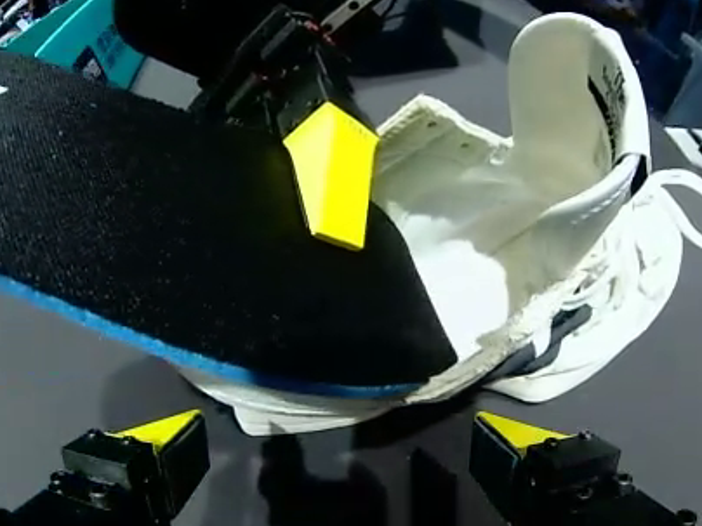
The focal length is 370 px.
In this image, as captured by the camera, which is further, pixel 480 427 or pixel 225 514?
pixel 225 514

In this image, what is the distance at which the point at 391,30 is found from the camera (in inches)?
14.96

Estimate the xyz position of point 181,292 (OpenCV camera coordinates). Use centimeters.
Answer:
(-3.0, 0.5, 6.0)

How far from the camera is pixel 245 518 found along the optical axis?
0.154 m

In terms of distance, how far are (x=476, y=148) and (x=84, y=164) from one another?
0.119m

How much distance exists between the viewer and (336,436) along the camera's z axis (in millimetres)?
175

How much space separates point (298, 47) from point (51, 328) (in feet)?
0.891

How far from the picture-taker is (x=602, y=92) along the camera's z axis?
0.238ft

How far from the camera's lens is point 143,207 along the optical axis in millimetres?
63

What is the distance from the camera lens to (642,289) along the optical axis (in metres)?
0.142

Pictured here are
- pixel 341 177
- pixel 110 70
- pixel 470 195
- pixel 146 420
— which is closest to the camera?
pixel 341 177

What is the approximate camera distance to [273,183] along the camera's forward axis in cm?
9.8

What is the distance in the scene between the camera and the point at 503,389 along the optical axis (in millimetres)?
167

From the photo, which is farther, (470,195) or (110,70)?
(110,70)

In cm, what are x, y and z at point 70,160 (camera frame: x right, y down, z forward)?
(-5.3, -2.0, 5.3)

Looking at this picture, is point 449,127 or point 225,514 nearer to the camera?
point 449,127

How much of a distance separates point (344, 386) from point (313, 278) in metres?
0.027

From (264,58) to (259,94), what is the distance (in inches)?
0.69

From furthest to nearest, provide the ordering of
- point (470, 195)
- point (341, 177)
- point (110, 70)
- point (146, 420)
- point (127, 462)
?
point (110, 70) > point (146, 420) > point (470, 195) > point (341, 177) > point (127, 462)

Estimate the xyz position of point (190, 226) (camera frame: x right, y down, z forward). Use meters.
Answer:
(-0.032, -0.008, 0.069)

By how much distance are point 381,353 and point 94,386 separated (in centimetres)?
21.6

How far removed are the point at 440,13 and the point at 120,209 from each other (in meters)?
0.510

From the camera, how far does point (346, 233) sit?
0.338ft
